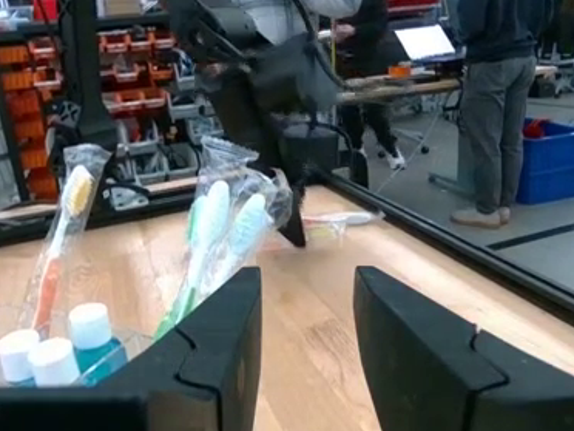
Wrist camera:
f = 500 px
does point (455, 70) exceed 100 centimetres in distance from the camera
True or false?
True
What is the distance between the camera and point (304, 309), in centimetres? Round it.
Roughly 46 centimetres from the viewpoint.
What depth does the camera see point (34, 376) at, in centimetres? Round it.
25 centimetres or so.
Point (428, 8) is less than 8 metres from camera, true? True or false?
True
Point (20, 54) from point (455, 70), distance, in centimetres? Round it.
Estimated: 220 centimetres.
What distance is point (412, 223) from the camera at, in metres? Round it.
Approximately 0.61 metres.
